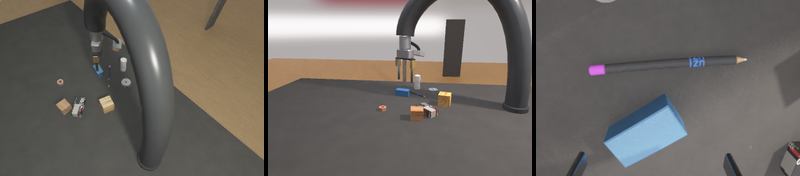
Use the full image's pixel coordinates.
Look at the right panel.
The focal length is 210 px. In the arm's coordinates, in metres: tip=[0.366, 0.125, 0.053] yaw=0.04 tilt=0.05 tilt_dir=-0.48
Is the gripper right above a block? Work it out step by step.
Block: pixel (644, 131)
Going straight down, the gripper lands at: (653, 130)
Offset right in the image ~ -0.006 m
Offset up in the image ~ -0.001 m
Image right, in the arm's axes = (cos(yaw), sin(yaw)) = (cos(0.04), sin(0.04)) = (0.999, 0.040)
Image up, in the arm's axes = (-sin(yaw), cos(yaw)) = (-0.040, 0.999)
Move = offset right * image right + offset up * image up = -0.006 * (0.999, 0.040) + (-0.001) * (-0.040, 0.999) = (-0.006, -0.001) m
New position = tip + move = (0.366, 0.125) + (-0.006, -0.001) = (0.360, 0.124) m
Length of the move = sqrt((-0.006)**2 + (-0.001)**2) = 0.006 m
Lined up (within 0.02 m)? 0.006 < 0.02, so yes
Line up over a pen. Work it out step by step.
Pen: pixel (664, 64)
Going straight down, the gripper lands at: (653, 130)
Offset right in the image ~ 0.010 m
Offset up in the image ~ 0.048 m
Image right, in the arm's axes = (cos(yaw), sin(yaw)) = (cos(0.04), sin(0.04)) = (0.999, 0.040)
Image up, in the arm's axes = (-sin(yaw), cos(yaw)) = (-0.040, 0.999)
Move = offset right * image right + offset up * image up = 0.010 * (0.999, 0.040) + 0.048 * (-0.040, 0.999) = (0.008, 0.048) m
New position = tip + move = (0.366, 0.125) + (0.008, 0.048) = (0.374, 0.173) m
Length of the move = sqrt(0.008**2 + 0.048**2) = 0.049 m
Lined up before the move (within 0.02 m)? 0.049 >= 0.02, so no
